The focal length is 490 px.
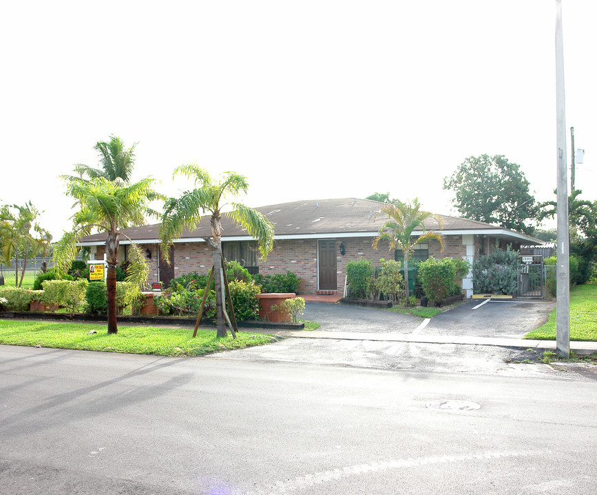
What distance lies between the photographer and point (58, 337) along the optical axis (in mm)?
12359

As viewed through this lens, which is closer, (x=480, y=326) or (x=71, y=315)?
(x=480, y=326)

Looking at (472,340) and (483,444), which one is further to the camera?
(472,340)

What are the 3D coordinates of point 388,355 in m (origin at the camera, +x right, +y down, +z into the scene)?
(1.78, 2.14, 9.74)

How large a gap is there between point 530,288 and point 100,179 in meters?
16.0

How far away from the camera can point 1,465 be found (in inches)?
175

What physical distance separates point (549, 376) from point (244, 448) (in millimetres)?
5503

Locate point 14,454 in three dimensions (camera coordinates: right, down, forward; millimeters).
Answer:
(-2699, 1975, 4707)

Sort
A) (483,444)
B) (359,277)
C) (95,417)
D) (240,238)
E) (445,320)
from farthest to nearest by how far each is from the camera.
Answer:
(240,238), (359,277), (445,320), (95,417), (483,444)

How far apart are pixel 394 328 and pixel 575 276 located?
1622 centimetres

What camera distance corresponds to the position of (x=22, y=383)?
7.62m

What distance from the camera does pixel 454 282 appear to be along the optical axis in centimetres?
1856

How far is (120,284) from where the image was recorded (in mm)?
15180

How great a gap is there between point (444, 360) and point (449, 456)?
5020mm

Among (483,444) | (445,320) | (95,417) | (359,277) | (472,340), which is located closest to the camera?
(483,444)

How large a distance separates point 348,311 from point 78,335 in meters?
8.12

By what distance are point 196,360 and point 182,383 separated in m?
2.05

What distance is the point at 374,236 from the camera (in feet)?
63.8

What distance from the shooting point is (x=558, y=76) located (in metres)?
9.40

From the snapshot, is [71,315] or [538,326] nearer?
[538,326]

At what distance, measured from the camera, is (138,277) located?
13.6m

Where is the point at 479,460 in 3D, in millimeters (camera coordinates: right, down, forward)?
(1583, 1863, 4324)

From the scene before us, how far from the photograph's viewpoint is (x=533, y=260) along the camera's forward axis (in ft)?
72.4
